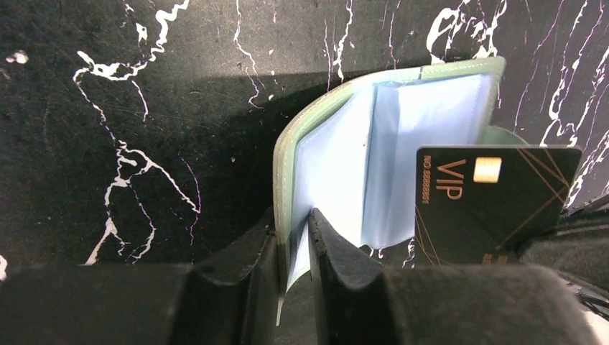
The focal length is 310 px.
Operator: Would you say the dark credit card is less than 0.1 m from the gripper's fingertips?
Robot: Yes
